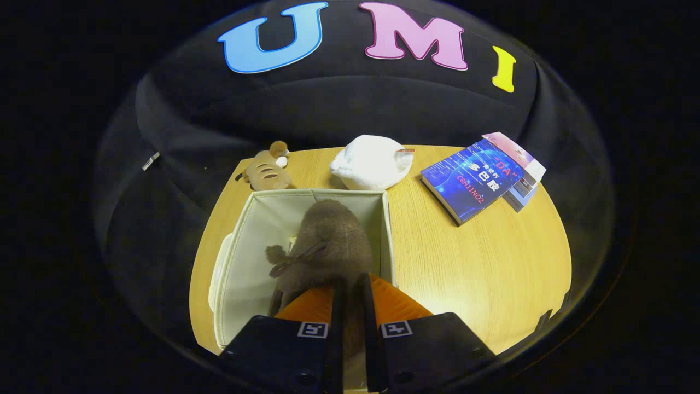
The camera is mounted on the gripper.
nearest to cam (the spot at column 251, row 286|the wooden counter at column 482, row 263) ... the spot at column 251, row 286
camera range to the striped plush toy at column 266, row 171 ... 44.6 centimetres
direct distance the wooden counter at column 482, row 263–the striped plush toy at column 266, row 171 ... 58.9 centimetres
the spot at column 490, row 160 → the spot at column 267, row 198 length ... 52.9 centimetres
the spot at column 490, row 160 depth estimate ... 37.0 centimetres
the spot at column 403, row 325 z distance from camera ... 6.3 centimetres
